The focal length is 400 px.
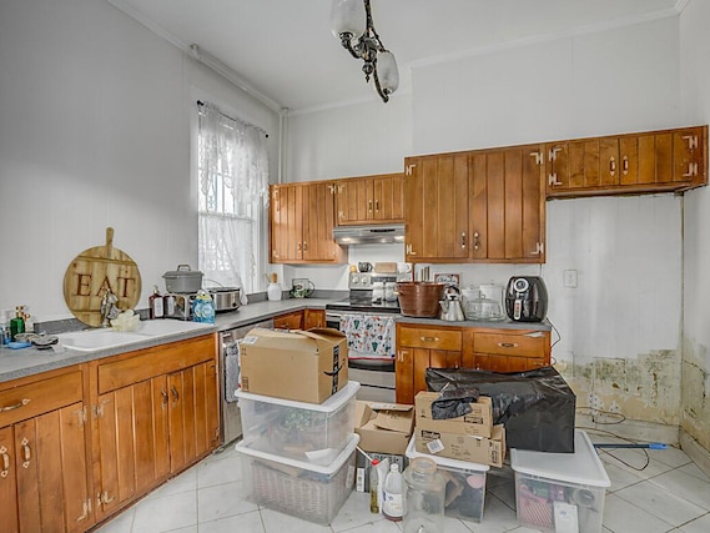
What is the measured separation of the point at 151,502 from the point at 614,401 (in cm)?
332

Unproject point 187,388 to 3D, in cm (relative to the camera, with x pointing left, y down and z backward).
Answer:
(105, 76, -244)

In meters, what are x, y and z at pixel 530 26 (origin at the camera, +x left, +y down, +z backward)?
(-1.38, -1.88, -3.19)

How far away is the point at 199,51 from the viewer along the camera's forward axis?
10.9 ft

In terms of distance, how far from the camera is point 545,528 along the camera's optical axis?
2019 millimetres

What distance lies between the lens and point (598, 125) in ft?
10.5

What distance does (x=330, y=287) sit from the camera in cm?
452

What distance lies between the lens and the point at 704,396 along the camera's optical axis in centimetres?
268

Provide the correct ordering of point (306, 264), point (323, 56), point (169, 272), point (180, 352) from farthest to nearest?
point (306, 264)
point (323, 56)
point (169, 272)
point (180, 352)

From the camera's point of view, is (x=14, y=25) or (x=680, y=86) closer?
(x=14, y=25)

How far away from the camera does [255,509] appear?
2.14 meters

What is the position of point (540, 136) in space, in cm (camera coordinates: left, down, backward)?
(-152, -107, -335)

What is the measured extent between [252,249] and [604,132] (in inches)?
130

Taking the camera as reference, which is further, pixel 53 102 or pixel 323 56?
pixel 323 56

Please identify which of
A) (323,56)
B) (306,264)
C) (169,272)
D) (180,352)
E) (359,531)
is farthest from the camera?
(306,264)

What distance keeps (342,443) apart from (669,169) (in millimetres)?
2770

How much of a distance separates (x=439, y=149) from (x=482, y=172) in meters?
0.59

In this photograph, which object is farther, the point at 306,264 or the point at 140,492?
the point at 306,264

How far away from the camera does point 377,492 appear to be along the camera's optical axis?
84.4 inches

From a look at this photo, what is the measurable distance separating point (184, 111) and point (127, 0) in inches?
32.1

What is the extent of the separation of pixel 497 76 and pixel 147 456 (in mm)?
3806

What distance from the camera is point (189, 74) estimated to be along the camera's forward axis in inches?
130

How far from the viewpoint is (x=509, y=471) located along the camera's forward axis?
2489mm
